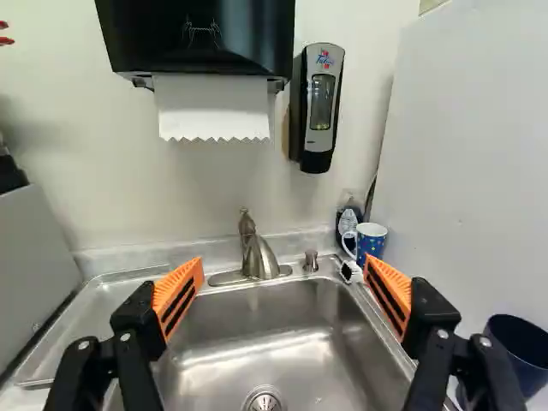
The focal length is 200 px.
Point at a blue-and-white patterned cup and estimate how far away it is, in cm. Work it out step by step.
Position in the image: (370, 235)
Endpoints: (349, 254), (386, 229)
Apparent size = sqrt((386 - 349)^2 + (254 - 229)^2) = 45 px
Physical size: about 14.3 cm
Depth = focal length * physical size / apparent size = 200 * 14.3 / 45 = 63.6 cm
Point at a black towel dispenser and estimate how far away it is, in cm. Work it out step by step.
Position in the image: (152, 36)
Endpoints: (105, 43), (293, 43)
Apparent size = 293 - 105 = 188 px
Physical size: about 28.7 cm
Depth = focal length * physical size / apparent size = 200 * 28.7 / 188 = 30.5 cm
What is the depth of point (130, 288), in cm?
61.1
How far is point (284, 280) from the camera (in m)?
0.624
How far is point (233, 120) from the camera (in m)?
0.384
